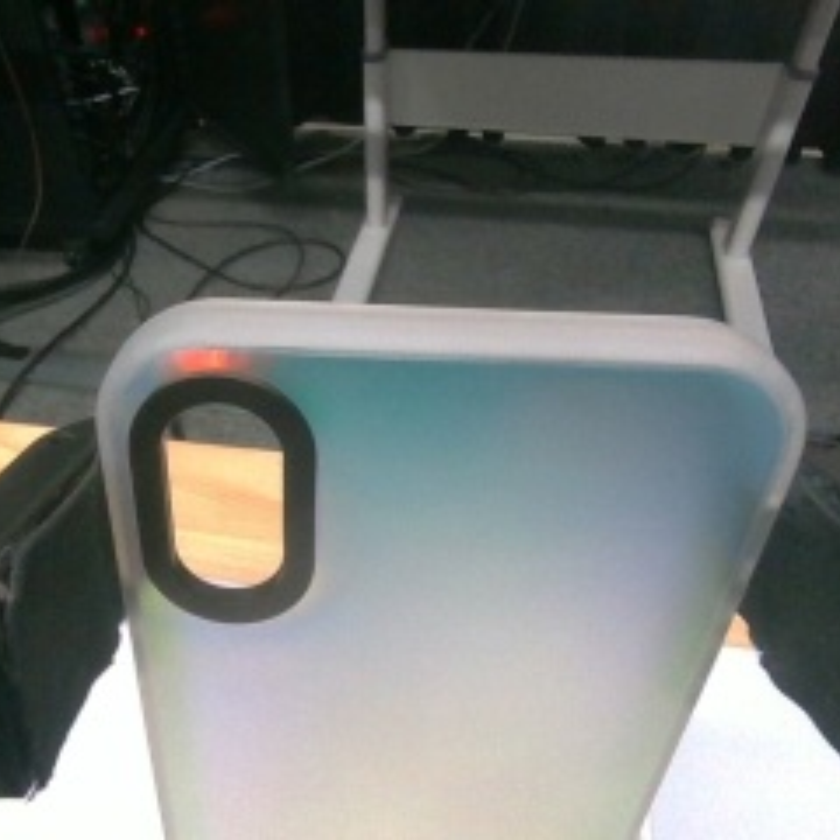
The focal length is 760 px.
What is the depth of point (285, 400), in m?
0.070
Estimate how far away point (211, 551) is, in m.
0.376
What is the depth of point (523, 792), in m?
0.097
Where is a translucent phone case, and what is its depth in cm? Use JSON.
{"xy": [449, 593], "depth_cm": 8.1}
